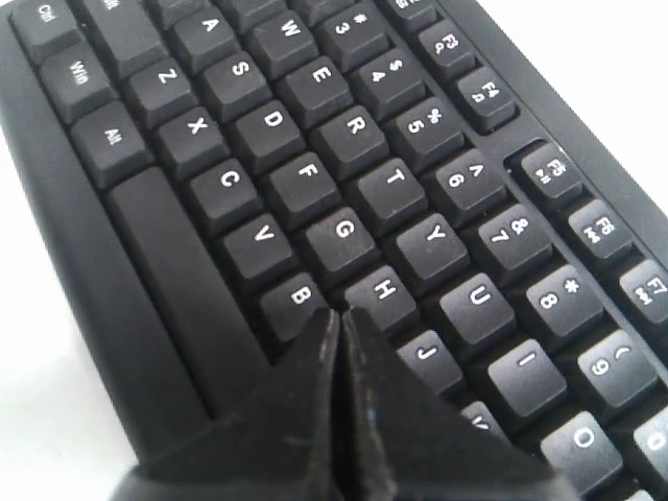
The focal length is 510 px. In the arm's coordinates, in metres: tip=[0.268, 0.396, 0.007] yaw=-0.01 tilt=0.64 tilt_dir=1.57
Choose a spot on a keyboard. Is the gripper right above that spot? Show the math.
Keyboard: pixel (269, 162)
Going straight down, the gripper lands at: (339, 373)
Error right in the image ≈ -0.020 m
Error up in the image ≈ 0.055 m
Image right, in the arm's axes = (cos(yaw), sin(yaw)) = (cos(-0.01), sin(-0.01)) = (1.000, -0.010)
Image up, in the arm's axes = (-sin(yaw), cos(yaw)) = (0.010, 1.000)
Move = error right × image right + error up × image up = -0.020 × (1.000, -0.010) + 0.055 × (0.010, 1.000) = (-0.019, 0.055) m
Target = tip + move = (0.268, 0.396) + (-0.019, 0.055) = (0.249, 0.451) m
Length of the move = √((-0.019)² + 0.055²) = 0.058 m
Lined up (within 0.02 m)? 0.058 ≥ 0.02, so no
